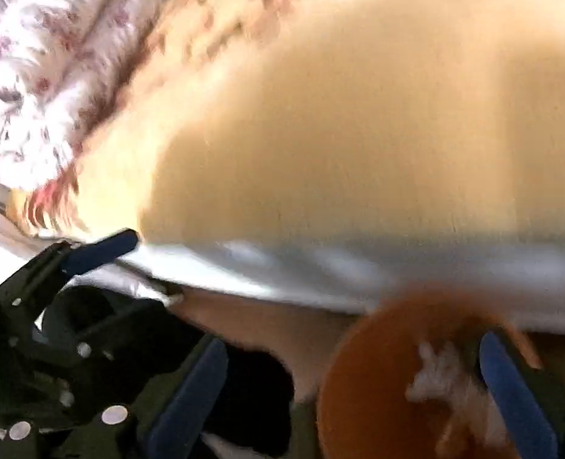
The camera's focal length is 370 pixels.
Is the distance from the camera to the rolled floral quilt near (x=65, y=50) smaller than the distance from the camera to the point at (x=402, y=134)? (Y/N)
N.

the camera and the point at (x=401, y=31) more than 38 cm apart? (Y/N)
N.

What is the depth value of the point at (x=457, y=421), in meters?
I'd estimate 0.417 m.

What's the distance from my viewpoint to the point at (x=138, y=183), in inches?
Roughly 12.4 in from the viewpoint.

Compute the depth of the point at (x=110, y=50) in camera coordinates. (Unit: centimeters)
That's 59.4 cm.

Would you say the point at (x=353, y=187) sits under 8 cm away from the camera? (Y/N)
N.

